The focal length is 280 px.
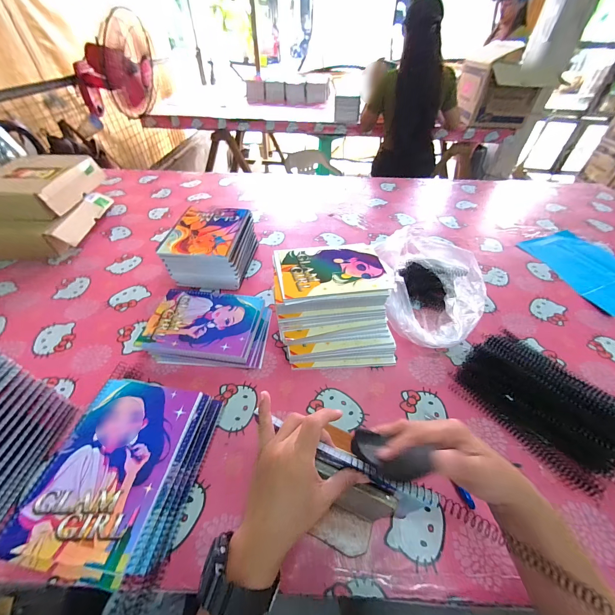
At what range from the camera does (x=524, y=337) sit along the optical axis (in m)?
0.566

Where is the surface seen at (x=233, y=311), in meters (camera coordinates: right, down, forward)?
(-0.146, 0.009, 0.547)

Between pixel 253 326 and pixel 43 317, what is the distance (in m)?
0.470

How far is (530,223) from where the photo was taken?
89.9 centimetres

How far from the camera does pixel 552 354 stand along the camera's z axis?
54.0cm

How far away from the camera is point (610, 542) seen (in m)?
0.349

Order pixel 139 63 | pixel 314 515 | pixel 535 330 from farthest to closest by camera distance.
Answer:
pixel 139 63
pixel 535 330
pixel 314 515

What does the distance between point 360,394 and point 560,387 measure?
0.310m

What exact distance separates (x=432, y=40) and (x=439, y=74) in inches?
5.40

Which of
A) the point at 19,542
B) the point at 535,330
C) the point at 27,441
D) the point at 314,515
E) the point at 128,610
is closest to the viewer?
the point at 314,515

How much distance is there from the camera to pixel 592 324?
0.596 meters

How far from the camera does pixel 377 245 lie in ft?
2.154

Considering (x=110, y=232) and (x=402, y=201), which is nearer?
(x=110, y=232)

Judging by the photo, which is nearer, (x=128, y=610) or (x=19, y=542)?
(x=19, y=542)

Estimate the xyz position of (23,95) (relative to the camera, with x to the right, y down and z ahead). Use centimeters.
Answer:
(-124.7, -93.0, 121.2)

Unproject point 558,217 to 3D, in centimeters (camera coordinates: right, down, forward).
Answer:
(85.7, -30.9, 94.4)

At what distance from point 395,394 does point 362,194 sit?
2.627 ft

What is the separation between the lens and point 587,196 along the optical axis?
1.014m

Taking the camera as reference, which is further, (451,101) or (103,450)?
(451,101)

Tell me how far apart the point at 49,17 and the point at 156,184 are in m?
1.395

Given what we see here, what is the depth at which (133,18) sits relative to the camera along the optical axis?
1.365 meters

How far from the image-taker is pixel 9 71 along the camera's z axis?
1.304 m

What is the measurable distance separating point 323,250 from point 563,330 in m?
0.532
